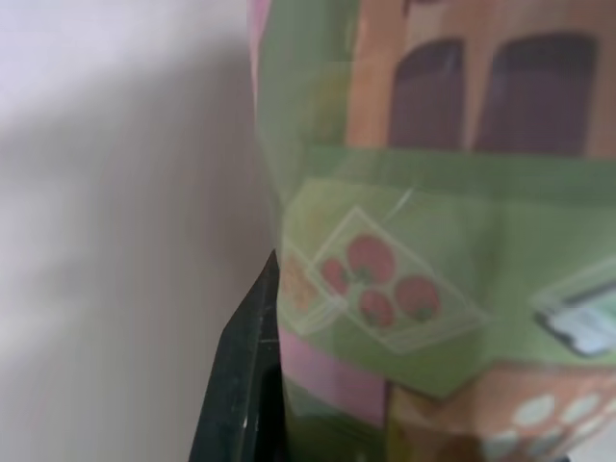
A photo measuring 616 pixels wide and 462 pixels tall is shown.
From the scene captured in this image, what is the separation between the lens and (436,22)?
0.154ft

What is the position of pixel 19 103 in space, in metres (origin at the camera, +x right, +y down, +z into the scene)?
(-0.088, -0.039, 0.112)

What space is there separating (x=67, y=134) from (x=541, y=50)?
0.12 metres

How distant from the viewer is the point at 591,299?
4.7 centimetres

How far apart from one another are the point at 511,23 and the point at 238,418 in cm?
6.5

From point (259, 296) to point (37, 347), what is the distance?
84 millimetres

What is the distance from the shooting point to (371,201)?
5.1cm

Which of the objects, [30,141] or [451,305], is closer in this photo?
[451,305]

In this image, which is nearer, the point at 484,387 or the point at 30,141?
the point at 484,387

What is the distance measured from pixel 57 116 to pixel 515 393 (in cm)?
13.5

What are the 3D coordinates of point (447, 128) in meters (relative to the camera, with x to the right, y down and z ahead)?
(0.018, -0.013, 0.048)

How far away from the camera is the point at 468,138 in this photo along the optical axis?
48mm

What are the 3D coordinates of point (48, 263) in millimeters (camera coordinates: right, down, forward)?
(-78, 10, 111)

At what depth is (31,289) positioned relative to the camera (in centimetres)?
11.1

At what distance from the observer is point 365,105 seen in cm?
5.1

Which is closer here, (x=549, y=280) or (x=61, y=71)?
(x=549, y=280)

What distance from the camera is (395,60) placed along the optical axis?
0.05 meters

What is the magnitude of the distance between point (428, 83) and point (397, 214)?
17 millimetres

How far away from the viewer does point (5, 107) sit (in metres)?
0.11

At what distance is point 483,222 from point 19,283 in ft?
0.42

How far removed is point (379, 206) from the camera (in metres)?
0.05
